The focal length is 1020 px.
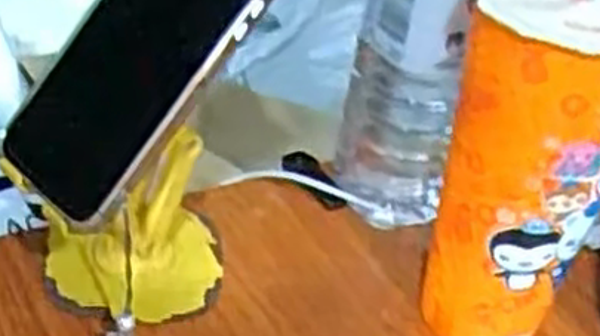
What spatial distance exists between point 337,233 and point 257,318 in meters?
0.077

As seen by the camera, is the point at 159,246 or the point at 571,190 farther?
the point at 159,246

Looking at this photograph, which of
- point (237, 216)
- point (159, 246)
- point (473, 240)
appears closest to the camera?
point (473, 240)

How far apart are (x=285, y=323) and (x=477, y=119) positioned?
145 millimetres

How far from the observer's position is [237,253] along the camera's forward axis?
54.0 cm

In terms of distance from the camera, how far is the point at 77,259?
0.509 m

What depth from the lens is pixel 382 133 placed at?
0.559 meters

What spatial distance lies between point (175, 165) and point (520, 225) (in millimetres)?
160

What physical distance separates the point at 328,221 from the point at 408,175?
1.94 inches

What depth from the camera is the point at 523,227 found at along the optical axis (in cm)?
45.0

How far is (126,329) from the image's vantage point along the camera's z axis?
1.503ft

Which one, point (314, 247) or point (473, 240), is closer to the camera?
point (473, 240)

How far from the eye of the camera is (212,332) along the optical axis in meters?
0.494

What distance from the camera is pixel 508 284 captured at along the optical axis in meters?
0.473

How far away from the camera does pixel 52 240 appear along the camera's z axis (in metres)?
0.519

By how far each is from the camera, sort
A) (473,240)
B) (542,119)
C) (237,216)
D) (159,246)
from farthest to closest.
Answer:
(237,216) > (159,246) > (473,240) > (542,119)

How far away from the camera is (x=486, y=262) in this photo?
0.469 meters

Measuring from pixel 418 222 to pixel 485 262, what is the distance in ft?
0.360

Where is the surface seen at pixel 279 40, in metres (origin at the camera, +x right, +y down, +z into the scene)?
(-0.024, -0.143, 1.167)

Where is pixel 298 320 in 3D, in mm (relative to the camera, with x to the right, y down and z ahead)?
(-1, 76, 508)

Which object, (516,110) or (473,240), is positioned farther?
(473,240)

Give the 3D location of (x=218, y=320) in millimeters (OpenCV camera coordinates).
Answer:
(-40, 75, 501)
